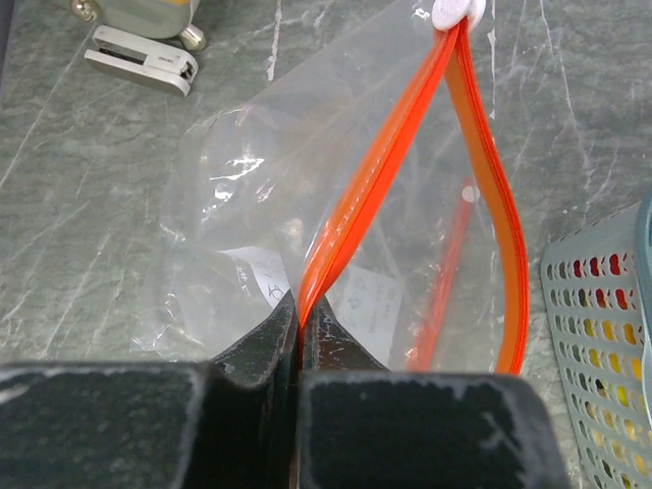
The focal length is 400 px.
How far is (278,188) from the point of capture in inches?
15.67

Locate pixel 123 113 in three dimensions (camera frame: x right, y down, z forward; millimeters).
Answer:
(-205, -136, 403)

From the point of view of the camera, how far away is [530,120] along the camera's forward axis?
1.289ft

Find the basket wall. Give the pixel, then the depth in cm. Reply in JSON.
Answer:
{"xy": [601, 336], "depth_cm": 28.1}

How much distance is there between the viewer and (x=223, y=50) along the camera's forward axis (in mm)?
409

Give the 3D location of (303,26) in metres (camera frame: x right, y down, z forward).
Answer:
(-0.023, -0.228, 0.411)

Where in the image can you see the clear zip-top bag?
(275, 204)

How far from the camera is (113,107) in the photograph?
0.404 m

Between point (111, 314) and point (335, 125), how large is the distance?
0.934ft

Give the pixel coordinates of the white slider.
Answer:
(456, 12)

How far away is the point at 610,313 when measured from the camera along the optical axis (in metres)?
0.265

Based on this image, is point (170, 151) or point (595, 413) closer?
point (595, 413)

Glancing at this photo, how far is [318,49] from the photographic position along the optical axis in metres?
0.407

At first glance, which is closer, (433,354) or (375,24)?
(433,354)

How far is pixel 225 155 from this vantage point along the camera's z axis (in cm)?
39.4

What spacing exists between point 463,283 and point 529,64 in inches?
9.22

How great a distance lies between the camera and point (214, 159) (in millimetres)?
394

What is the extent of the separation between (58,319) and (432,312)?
0.355 meters

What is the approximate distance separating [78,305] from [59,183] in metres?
0.124
